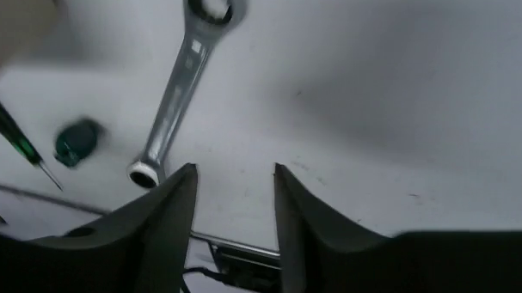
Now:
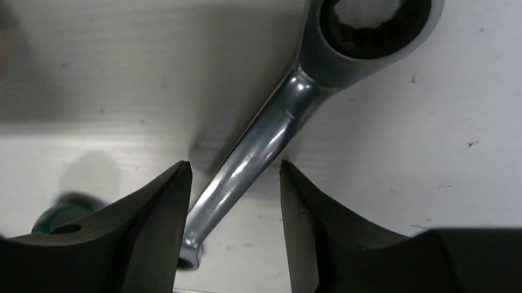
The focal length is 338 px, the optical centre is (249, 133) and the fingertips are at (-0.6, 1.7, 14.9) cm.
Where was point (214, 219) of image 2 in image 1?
[169, 142]
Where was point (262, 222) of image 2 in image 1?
[200, 152]
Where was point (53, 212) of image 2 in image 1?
[70, 127]
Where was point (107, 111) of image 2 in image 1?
[106, 58]
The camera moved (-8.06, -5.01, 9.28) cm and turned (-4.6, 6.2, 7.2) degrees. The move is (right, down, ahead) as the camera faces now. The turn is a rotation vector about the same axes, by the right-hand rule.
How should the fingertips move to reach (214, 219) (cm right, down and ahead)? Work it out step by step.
In image 1: (169, 142)
Lens distortion: small
Without the rotation = (169, 142) rotated by (4.6, -6.2, -7.2) degrees = (129, 127)
Disparity in y = 127 − 219 = -92 px
Pixels from centre = 127 − 133 = -6 px
Depth = (focal length × move down − pixels from centre × move ahead) / disparity = (338 × (-5.01) − (-6) × 9.28) / (-92) = (-1693.38 − (-55.68)) / (-92) = -1637.7 / (-92) = 17.8 cm
Right of the camera = (x − centre x) × depth / focal length = (214 − 249) × 17.8 / 338 = -1.8 cm
Down from the camera = (y − centre y) × depth / focal length = (219 − 133) × 17.8 / 338 = 4.5 cm
From the fingertips = (right, down, depth) − fingertips = (-1.8, 4.5, 17.8) − (-0.6, 1.7, 14.9) = (-1.2, 2.8, 2.9) cm
Between the fingers? no
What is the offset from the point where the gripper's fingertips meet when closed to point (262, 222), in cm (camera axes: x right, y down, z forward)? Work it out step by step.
In image 1: (200, 152)
Lens distortion: small
Without the rotation = (200, 152) rotated by (4.6, -6.2, -7.2) degrees = (163, 133)
Disparity in x = 163 − 262 = -99 px
Pixels from centre = 163 − 249 = -86 px
Depth = (focal length × move right − pixels from centre × move ahead) / disparity = (338 × (-8.06) − (-86) × 9.28) / (-99) = (-2724.28 − (-798.08)) / (-99) = -1926.2 / (-99) = 19.5 cm
Right of the camera = (x − centre x) × depth / focal length = (262 − 249) × 19.5 / 338 = 0.8 cm
Down from the camera = (y − centre y) × depth / focal length = (222 − 133) × 19.5 / 338 = 5.1 cm
From the fingertips = (right, down, depth) − fingertips = (0.8, 5.1, 19.5) − (-0.6, 1.7, 14.9) = (1.4, 3.4, 4.6) cm
Between the fingers? no
